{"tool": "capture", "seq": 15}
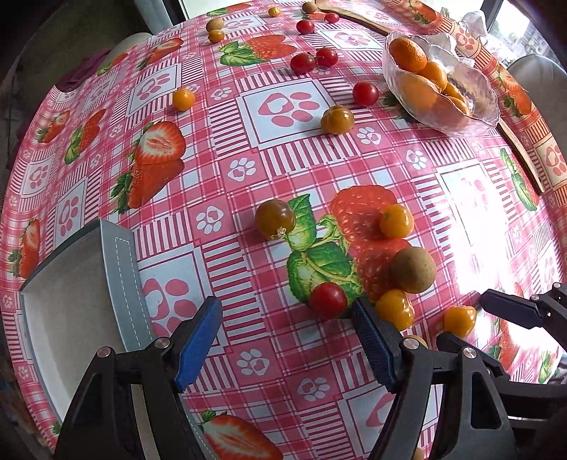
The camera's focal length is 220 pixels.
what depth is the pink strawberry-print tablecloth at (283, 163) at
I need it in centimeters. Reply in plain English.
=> I'd say 14.2 cm.
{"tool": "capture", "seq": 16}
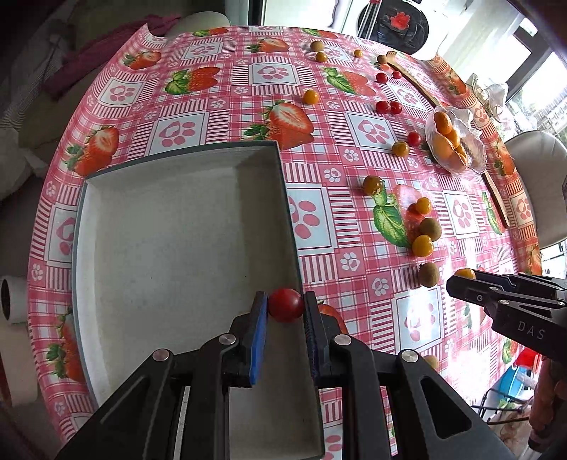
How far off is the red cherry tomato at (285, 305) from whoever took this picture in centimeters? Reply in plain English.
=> Somewhere near 11.3 cm.
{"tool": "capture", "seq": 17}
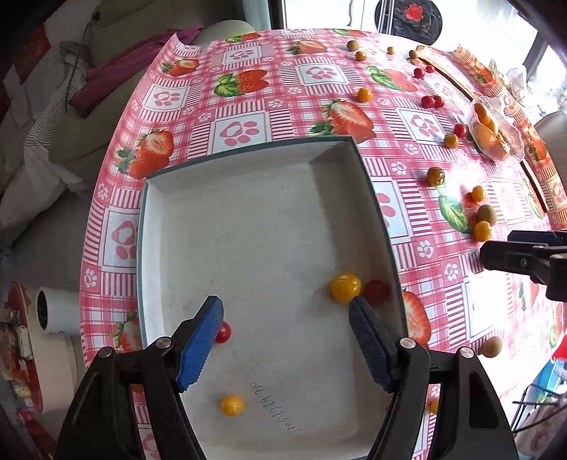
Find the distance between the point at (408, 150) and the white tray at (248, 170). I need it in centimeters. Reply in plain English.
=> Estimated: 19.0 cm.
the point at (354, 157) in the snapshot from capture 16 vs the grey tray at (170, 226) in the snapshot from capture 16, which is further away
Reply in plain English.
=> The farther one is the point at (354, 157) in the snapshot from capture 16.
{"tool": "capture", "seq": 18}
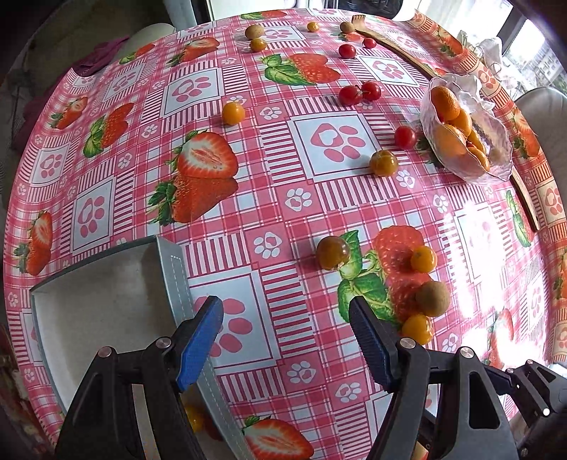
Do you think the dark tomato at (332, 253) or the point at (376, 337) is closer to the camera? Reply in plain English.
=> The point at (376, 337) is closer.
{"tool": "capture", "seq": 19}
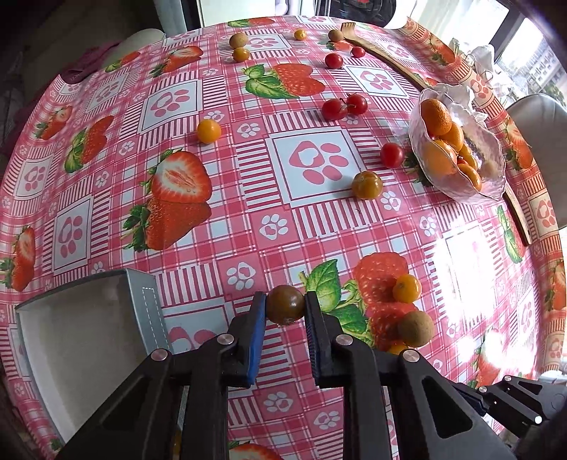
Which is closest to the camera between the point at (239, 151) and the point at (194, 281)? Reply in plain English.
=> The point at (194, 281) is nearer.
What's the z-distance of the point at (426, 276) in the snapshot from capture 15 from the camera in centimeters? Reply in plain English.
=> About 10.1 cm from the camera.
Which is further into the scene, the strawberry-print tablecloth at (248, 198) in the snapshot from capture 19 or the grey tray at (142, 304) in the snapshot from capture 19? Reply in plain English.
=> The strawberry-print tablecloth, by depth.
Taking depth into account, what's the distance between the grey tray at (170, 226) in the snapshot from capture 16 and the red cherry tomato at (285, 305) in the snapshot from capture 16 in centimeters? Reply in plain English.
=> 13.8 cm
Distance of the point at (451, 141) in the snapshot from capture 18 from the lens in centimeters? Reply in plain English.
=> It's about 13.1 cm away.
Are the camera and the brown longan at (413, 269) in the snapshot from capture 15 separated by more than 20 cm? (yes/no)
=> No
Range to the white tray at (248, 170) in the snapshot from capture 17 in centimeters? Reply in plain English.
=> Close to 21.1 cm.
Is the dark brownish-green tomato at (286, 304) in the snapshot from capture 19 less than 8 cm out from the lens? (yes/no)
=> No
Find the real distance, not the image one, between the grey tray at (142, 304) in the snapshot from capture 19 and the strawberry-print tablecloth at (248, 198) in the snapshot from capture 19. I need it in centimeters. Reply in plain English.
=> Around 10.4 cm, point to point.
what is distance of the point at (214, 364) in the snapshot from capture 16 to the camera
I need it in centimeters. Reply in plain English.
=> Close to 6.4 cm.
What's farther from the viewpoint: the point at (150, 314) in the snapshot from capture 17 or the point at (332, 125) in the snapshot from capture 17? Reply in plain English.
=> The farther one is the point at (332, 125) in the snapshot from capture 17.
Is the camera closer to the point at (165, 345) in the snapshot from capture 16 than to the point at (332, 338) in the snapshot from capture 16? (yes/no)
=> No
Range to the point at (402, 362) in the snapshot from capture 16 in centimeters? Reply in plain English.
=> Close to 6.2 cm.
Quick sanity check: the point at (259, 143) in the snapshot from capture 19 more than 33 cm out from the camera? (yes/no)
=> No
